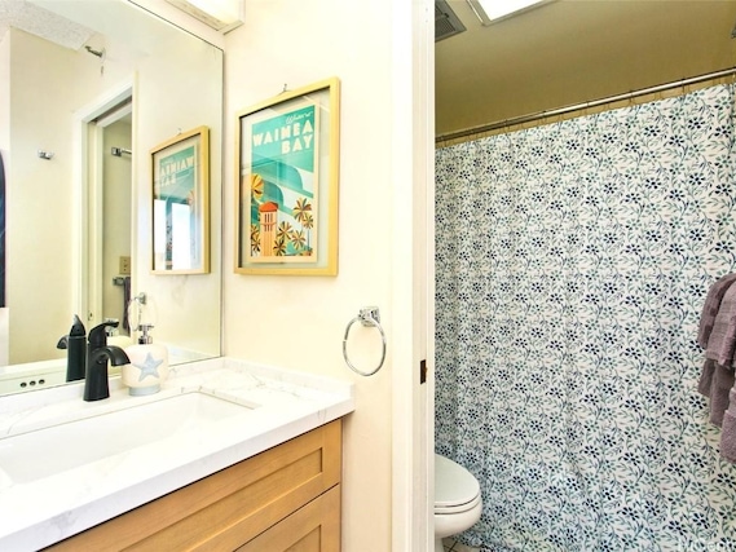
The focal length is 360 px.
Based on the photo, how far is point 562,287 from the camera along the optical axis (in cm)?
150

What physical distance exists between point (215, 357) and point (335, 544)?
729 mm

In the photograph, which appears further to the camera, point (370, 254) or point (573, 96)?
point (573, 96)

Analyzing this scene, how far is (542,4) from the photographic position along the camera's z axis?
1.53 m

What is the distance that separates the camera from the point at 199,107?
134 centimetres

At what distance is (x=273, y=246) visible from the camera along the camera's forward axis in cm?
121

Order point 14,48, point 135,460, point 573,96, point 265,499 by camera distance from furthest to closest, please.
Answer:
point 573,96 > point 14,48 > point 265,499 > point 135,460

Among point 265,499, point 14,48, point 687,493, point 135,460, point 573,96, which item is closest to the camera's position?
point 135,460

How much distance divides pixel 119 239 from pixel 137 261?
9cm

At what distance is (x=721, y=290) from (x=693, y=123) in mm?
596

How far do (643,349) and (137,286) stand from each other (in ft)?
5.88

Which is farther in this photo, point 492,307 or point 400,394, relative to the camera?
point 492,307

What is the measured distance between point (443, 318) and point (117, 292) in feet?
4.35

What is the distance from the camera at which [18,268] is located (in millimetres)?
954

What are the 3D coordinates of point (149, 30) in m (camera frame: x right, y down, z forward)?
(-0.72, -0.81, 1.20)

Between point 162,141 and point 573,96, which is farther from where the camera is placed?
point 573,96

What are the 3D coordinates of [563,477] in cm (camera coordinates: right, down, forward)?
(80, 83, 149)

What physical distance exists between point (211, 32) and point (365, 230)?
1019 mm

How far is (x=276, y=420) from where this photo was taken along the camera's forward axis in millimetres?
828

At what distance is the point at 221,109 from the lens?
136cm

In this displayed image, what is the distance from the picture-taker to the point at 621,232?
4.53 ft

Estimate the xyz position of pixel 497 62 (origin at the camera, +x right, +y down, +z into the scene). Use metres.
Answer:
(0.70, -1.15, 1.96)

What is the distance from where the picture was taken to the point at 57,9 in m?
1.02
